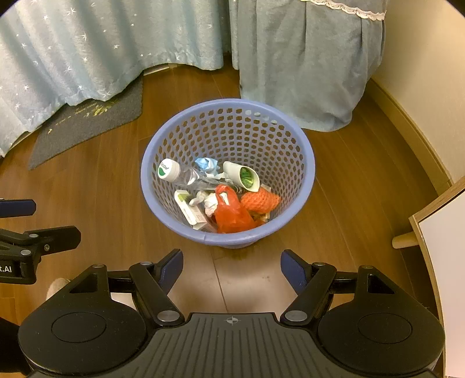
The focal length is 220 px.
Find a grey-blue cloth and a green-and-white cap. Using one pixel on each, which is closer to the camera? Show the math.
Grey-blue cloth: pixel (305, 64), depth: about 40.0 cm
Green-and-white cap: pixel (174, 171), depth: about 32.4 cm
Depths: 32.4 < 40.0
Answer: green-and-white cap
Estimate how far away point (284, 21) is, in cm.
33.3
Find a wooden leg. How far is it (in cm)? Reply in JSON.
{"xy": [406, 240], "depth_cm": 35.6}
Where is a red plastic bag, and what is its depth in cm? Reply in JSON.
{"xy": [232, 212], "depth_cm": 32.4}
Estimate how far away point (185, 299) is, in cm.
39.8
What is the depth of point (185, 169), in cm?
33.9
